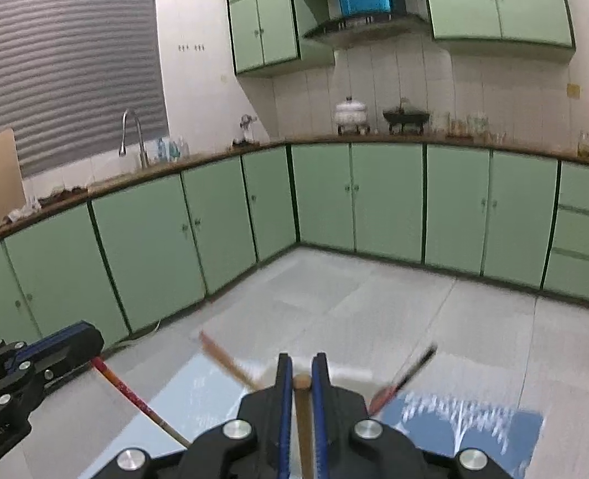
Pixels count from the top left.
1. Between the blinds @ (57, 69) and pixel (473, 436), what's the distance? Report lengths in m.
2.33 metres
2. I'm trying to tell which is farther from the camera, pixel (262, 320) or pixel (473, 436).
Pixel (262, 320)
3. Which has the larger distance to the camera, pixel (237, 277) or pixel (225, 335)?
Pixel (237, 277)
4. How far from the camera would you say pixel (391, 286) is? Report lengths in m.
1.82 metres
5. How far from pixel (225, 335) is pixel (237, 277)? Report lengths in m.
0.62 metres
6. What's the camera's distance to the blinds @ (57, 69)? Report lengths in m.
1.43 metres
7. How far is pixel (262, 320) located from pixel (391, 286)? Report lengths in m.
0.74 metres
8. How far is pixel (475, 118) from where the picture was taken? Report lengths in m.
1.53 metres
